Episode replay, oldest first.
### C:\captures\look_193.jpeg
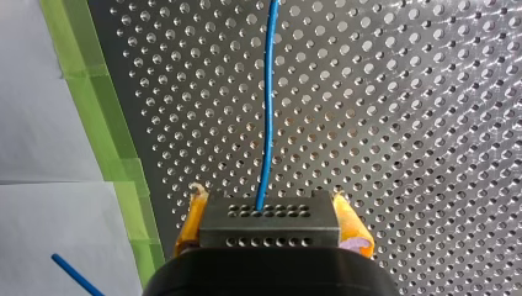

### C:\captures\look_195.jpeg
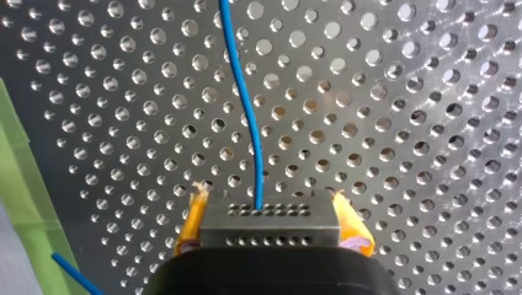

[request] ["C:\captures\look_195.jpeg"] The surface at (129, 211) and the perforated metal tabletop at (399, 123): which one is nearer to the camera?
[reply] For the surface at (129, 211) versus the perforated metal tabletop at (399, 123), closer to the camera is the perforated metal tabletop at (399, 123).
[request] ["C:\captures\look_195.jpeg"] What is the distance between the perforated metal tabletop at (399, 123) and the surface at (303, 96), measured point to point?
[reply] The segment joining the perforated metal tabletop at (399, 123) and the surface at (303, 96) has a length of 6.0 cm.
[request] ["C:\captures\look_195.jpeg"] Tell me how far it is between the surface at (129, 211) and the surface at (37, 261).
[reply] The real-world distance between the surface at (129, 211) and the surface at (37, 261) is approximately 9.8 cm.
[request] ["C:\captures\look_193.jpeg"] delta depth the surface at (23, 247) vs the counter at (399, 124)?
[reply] Compared with the counter at (399, 124), the surface at (23, 247) is farther from the lens by 14.7 cm.
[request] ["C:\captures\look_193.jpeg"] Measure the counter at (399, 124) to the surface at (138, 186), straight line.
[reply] The counter at (399, 124) and the surface at (138, 186) are 29.1 cm apart.
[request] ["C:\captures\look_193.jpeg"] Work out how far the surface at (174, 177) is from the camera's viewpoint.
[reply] Looking through the camera, the surface at (174, 177) is about 41.6 cm away.
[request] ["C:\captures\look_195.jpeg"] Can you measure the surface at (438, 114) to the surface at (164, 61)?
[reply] The 3D distance between the surface at (438, 114) and the surface at (164, 61) comes to 16.7 cm.
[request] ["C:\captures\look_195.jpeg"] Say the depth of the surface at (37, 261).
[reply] In camera coordinates, the surface at (37, 261) has a depth of 29.6 cm.
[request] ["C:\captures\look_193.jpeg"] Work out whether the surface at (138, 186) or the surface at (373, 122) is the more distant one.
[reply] Out of the surface at (138, 186) and the surface at (373, 122), the one further from the camera is the surface at (138, 186).
